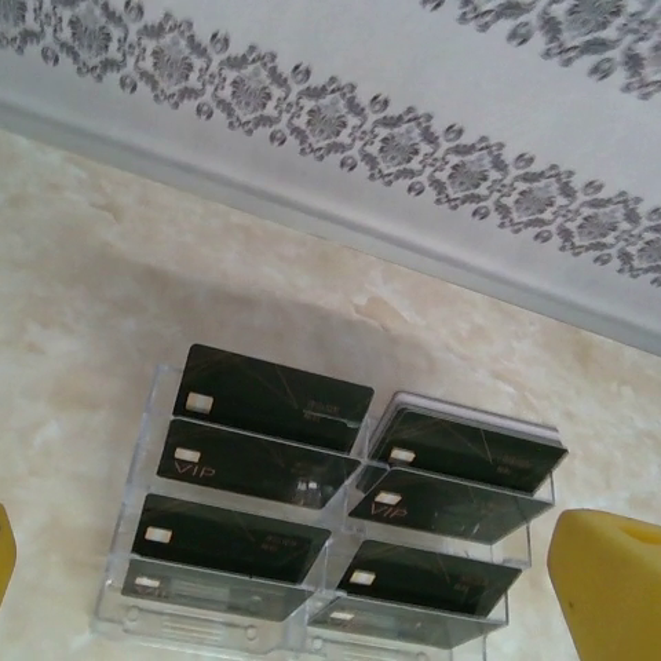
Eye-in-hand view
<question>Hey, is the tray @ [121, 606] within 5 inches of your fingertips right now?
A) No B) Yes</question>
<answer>A</answer>
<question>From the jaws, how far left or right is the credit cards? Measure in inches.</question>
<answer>Left 0.4 inches</answer>
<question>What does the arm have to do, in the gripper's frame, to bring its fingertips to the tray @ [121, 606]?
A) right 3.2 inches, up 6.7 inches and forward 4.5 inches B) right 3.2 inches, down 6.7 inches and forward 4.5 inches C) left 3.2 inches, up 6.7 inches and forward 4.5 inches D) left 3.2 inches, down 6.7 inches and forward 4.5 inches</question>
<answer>D</answer>
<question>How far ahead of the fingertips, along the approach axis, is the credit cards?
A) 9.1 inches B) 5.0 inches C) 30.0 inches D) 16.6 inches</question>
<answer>B</answer>
